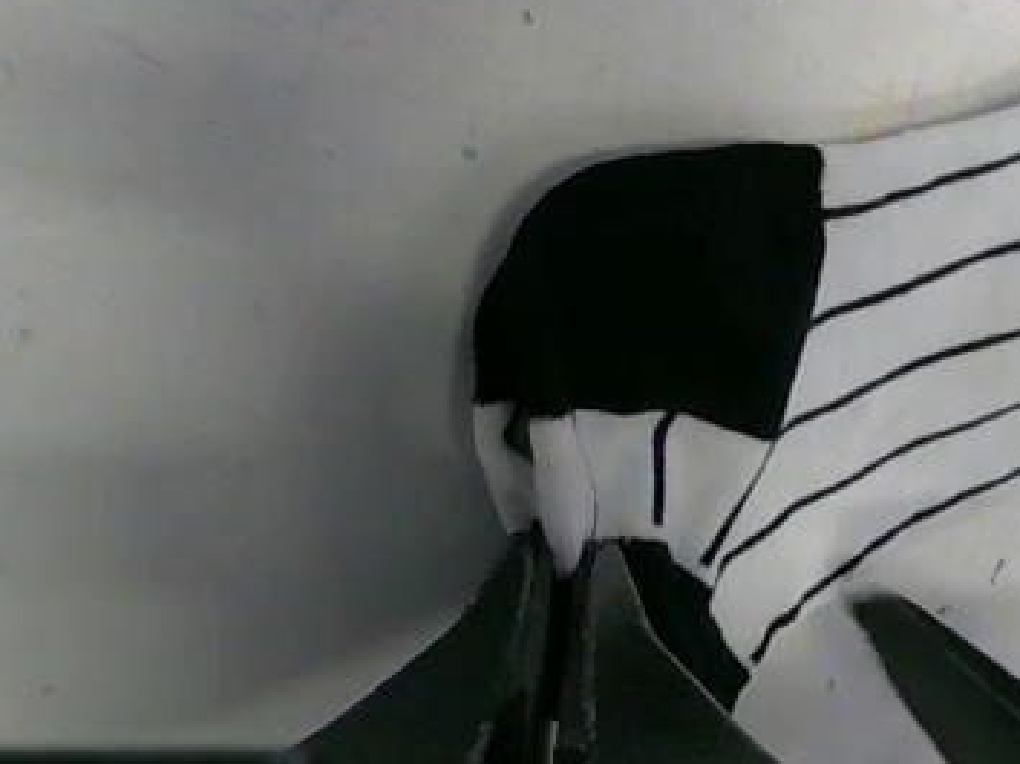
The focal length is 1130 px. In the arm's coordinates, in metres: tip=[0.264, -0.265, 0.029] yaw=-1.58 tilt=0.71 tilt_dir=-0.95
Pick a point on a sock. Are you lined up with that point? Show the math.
Sock: at (767, 361)
Spot straight below the gripper: (519, 513)
Error right in the image ≈ 0.044 m
Error up in the image ≈ 0.012 m
Image right, in the arm's axes = (cos(yaw), sin(yaw)) = (cos(-1.58), sin(-1.58)) = (-0.009, -1.000)
Image up, in the arm's axes = (-sin(yaw), cos(yaw)) = (1.000, -0.009)
Move = error right × image right + error up × image up = 0.044 × (-0.009, -1.000) + 0.012 × (1.000, -0.009) = (0.012, -0.044) m
Target = tip + move = (0.264, -0.265) + (0.012, -0.044) = (0.276, -0.309) m
Distance to move = √(0.012² + (-0.044)²) = 0.046 m
Lined up (within 0.02 m)? 0.046 ≥ 0.02, so no
